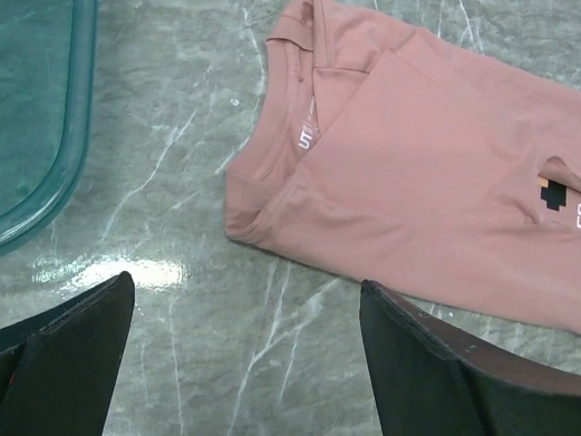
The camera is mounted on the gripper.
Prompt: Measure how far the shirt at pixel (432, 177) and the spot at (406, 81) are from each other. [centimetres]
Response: ~9.1 cm.

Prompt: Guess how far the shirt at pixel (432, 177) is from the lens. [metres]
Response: ~0.390 m.

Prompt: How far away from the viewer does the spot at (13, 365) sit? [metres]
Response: ~0.076 m.

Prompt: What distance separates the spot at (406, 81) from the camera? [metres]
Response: ~0.406 m.

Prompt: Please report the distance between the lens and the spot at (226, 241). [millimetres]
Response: ~340 mm.

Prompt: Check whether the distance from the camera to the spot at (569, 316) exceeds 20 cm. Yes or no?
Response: Yes.

